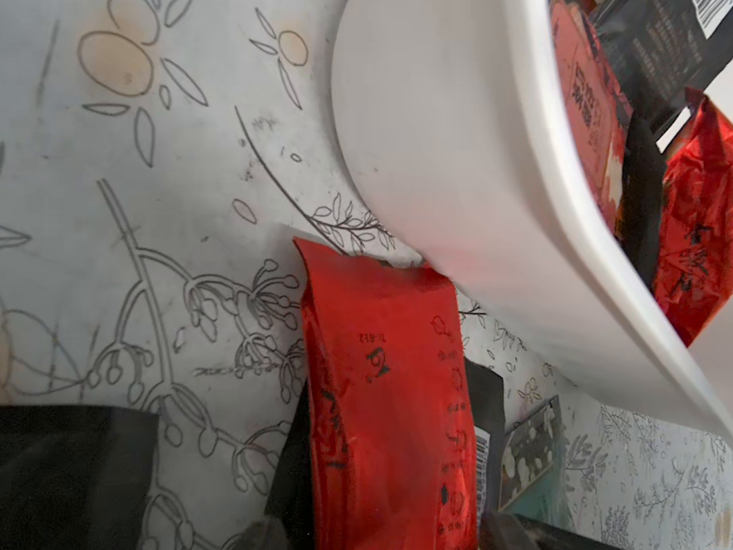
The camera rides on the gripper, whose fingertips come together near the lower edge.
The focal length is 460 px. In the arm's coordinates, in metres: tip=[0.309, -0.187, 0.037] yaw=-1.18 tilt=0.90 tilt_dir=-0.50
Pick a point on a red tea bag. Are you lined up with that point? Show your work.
Red tea bag: pixel (387, 416)
Going straight down, the gripper lands at: (371, 534)
Error right in the image ≈ 0.007 m
Error up in the image ≈ 0.021 m
Image right, in the arm's axes = (cos(yaw), sin(yaw)) = (cos(-1.18), sin(-1.18)) = (0.381, -0.925)
Image up, in the arm's axes = (-sin(yaw), cos(yaw)) = (0.925, 0.381)
Move = error right * image right + error up * image up = 0.007 * (0.381, -0.925) + 0.021 * (0.925, 0.381) = (0.022, 0.002) m
New position = tip + move = (0.309, -0.187) + (0.022, 0.002) = (0.331, -0.185) m
Length of the move = sqrt(0.022^2 + 0.002^2) = 0.022 m
Lined up (within 0.02 m)? 0.022 >= 0.02, so no
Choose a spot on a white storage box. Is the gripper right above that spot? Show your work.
White storage box: pixel (421, 114)
Going straight down, the gripper lands at: (371, 534)
Error right in the image ≈ 0.000 m
Error up in the image ≈ 0.080 m
Image right, in the arm's axes = (cos(yaw), sin(yaw)) = (cos(-1.18), sin(-1.18)) = (0.381, -0.925)
Image up, in the arm's axes = (-sin(yaw), cos(yaw)) = (0.925, 0.381)
Move = error right * image right + error up * image up = 0.000 * (0.381, -0.925) + 0.080 * (0.925, 0.381) = (0.074, 0.030) m
New position = tip + move = (0.309, -0.187) + (0.074, 0.030) = (0.383, -0.157) m
Length of the move = sqrt(0.074^2 + 0.030^2) = 0.080 m
Lined up (within 0.02 m)? 0.080 >= 0.02, so no
